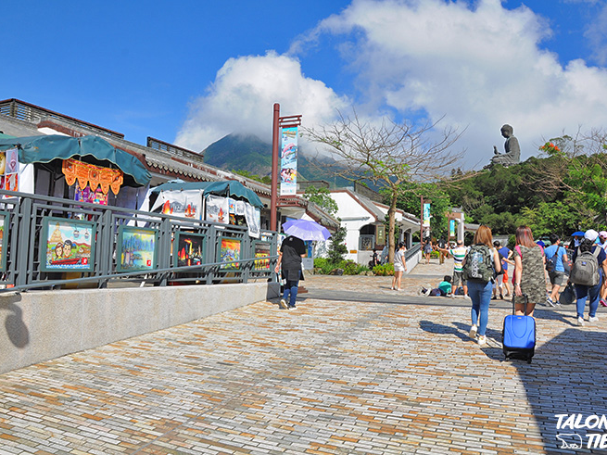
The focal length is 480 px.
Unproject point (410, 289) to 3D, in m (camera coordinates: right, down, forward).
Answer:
(3.62, 2.11, 16.55)

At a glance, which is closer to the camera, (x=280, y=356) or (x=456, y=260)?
(x=280, y=356)

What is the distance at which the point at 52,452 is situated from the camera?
345 centimetres

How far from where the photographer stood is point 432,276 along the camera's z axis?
74.6ft

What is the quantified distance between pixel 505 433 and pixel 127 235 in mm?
5824

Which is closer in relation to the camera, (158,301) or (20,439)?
(20,439)

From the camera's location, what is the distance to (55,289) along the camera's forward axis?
6.31 metres

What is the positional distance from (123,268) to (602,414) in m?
6.29

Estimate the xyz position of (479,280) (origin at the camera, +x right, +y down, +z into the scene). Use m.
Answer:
(2.52, 0.76, 6.99)

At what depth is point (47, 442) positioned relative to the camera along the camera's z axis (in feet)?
11.9

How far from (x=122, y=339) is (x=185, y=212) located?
14.4 ft

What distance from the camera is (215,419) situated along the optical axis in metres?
4.23

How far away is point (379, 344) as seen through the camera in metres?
7.22

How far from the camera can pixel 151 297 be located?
7.66m

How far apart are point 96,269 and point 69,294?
0.84 m

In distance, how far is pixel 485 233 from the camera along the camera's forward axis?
7322mm

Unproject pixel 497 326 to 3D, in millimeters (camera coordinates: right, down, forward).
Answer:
(3409, 1747, 8602)

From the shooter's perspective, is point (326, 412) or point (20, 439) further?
point (326, 412)

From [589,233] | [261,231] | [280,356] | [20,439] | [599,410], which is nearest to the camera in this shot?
[20,439]

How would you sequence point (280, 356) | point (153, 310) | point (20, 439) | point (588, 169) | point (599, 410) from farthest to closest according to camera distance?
1. point (588, 169)
2. point (153, 310)
3. point (280, 356)
4. point (599, 410)
5. point (20, 439)

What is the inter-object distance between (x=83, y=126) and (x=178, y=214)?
8979mm

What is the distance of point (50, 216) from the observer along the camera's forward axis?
612cm

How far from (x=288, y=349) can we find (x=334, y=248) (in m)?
22.6
